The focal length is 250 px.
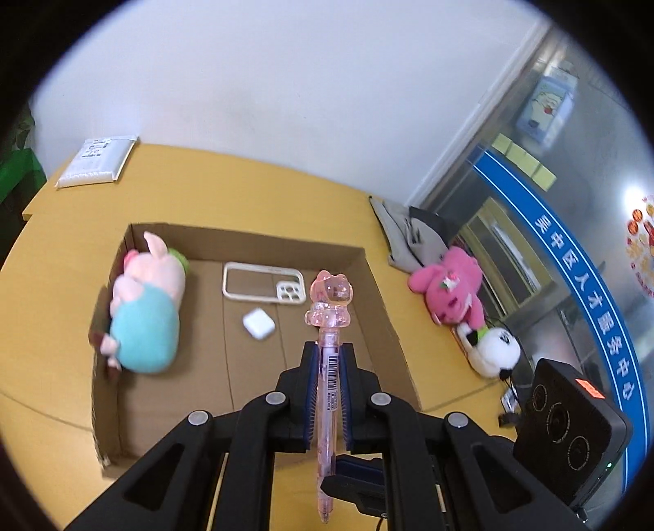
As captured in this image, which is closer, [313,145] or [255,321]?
[255,321]

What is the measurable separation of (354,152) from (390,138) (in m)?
0.141

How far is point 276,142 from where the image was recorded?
69.4 cm

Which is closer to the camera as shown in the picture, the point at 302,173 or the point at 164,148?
the point at 164,148

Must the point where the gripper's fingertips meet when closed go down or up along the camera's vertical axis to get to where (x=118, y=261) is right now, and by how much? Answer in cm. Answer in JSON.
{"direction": "up", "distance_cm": 6.2}

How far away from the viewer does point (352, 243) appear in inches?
25.79

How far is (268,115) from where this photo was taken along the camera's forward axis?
24.17 inches

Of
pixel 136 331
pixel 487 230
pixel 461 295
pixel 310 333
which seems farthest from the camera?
pixel 487 230

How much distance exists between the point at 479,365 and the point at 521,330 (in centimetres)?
28.9

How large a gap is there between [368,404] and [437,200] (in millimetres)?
1067

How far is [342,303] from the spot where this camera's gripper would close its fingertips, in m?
0.025

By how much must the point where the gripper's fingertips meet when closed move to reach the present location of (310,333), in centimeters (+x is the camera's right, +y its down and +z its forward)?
(-3.4, 5.6, 28.9)

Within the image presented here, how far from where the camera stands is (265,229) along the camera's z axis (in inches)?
21.37

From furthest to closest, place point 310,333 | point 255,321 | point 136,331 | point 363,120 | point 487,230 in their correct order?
point 487,230 > point 363,120 > point 310,333 > point 255,321 > point 136,331

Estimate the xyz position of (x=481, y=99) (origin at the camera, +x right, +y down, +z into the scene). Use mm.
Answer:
(566, -678, 619)

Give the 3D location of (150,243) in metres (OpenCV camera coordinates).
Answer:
(-0.239, -0.049, 0.266)

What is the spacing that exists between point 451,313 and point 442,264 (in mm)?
190

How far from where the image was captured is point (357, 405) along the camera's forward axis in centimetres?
7.9

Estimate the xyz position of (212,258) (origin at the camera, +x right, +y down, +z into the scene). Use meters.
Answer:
(-0.209, -0.039, 0.408)

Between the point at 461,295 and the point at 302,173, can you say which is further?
the point at 302,173

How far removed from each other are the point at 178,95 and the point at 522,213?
1152 mm

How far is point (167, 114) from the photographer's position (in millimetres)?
503

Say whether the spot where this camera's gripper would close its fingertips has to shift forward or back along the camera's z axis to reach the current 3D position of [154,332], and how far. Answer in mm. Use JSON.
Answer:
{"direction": "forward", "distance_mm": 91}

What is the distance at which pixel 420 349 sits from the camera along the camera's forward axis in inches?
20.50

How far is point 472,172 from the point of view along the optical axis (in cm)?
82.6

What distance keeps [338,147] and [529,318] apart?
85.2 cm

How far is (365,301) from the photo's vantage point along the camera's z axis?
1.550 ft
